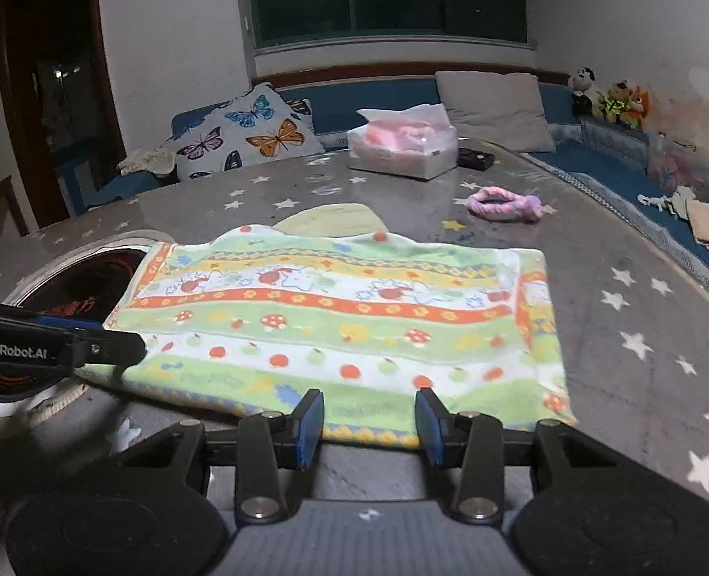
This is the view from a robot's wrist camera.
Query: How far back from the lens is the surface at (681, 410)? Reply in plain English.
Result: The surface at (681, 410) is at a depth of 13.6 cm.
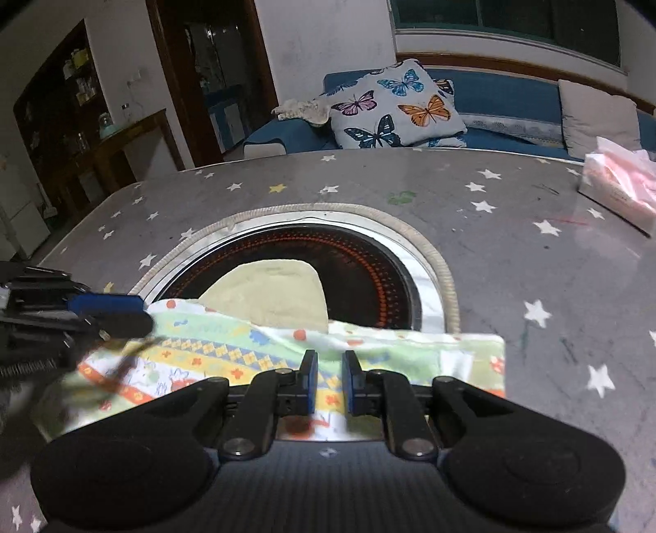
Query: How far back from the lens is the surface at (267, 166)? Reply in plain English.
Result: The surface at (267, 166) is at a depth of 46.4 cm.
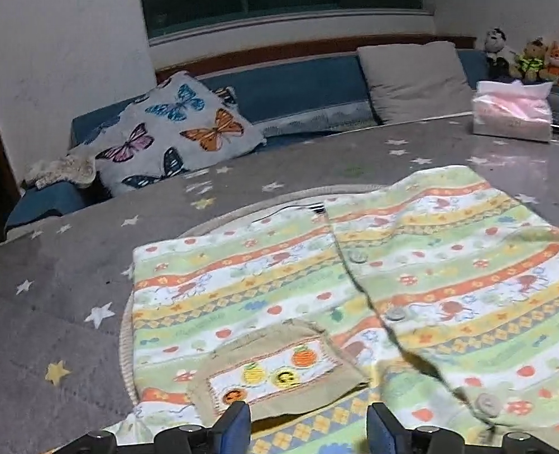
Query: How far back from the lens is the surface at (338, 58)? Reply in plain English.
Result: The surface at (338, 58) is at a depth of 196.1 cm.
